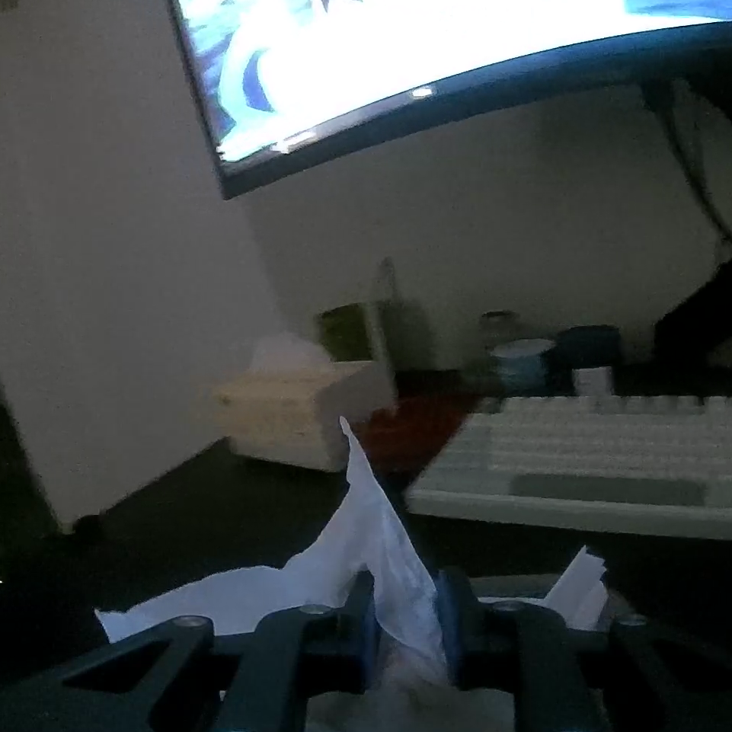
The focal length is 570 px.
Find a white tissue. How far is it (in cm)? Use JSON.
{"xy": [387, 546], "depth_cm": 14.5}
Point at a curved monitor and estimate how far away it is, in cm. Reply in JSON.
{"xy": [562, 13], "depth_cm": 23.5}
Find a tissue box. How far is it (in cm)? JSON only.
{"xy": [303, 409], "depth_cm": 46.2}
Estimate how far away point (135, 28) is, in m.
0.658
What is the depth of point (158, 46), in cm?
66.4
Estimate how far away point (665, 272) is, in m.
0.496
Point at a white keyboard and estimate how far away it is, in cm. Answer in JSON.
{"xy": [661, 462], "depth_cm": 32.3}
